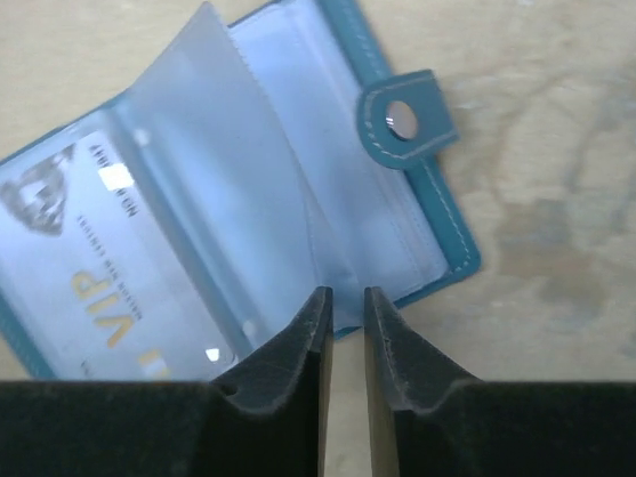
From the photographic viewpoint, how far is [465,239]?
6.23 inches

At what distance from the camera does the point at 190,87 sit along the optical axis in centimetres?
15.5

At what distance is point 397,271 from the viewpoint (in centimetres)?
15.7

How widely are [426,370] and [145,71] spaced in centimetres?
12.8

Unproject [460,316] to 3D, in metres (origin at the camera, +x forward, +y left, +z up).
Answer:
(0.164, -0.048, -0.026)

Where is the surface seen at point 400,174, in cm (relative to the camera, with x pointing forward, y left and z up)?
(15.3, -2.6, 2.0)

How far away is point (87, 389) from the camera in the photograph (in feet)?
0.114

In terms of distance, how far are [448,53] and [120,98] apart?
0.104 metres

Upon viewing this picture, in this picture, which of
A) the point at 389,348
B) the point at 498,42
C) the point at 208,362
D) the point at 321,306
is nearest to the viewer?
the point at 389,348

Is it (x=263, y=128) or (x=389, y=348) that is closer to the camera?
(x=389, y=348)

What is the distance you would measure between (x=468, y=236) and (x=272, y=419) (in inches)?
5.00

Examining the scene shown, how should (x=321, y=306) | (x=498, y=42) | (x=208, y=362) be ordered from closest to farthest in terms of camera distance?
(x=321, y=306)
(x=498, y=42)
(x=208, y=362)

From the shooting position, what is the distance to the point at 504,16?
5.81 inches

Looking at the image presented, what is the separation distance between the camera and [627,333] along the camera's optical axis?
0.516ft

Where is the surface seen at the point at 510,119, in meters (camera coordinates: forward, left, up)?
(0.152, -0.061, 0.037)

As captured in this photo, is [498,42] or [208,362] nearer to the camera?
[498,42]

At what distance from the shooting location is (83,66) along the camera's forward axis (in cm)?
16.7

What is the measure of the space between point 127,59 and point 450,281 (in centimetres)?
12.7

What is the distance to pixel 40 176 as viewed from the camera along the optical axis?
0.542 feet

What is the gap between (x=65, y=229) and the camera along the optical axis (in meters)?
0.167

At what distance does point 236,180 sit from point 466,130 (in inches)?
2.91

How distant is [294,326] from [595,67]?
0.121 metres

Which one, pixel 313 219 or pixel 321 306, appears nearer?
pixel 321 306
